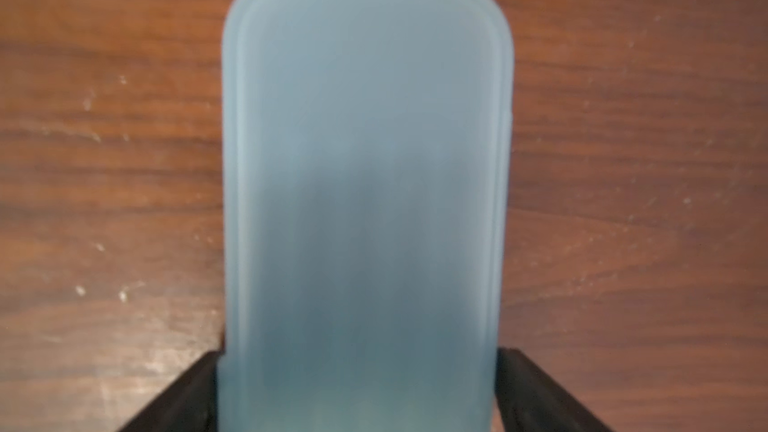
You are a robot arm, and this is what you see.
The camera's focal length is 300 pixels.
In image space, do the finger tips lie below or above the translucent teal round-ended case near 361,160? Below.
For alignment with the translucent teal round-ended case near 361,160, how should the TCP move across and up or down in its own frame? 0.003 m right; 0.059 m up.
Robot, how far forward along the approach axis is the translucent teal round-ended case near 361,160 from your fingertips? 0.015 m.
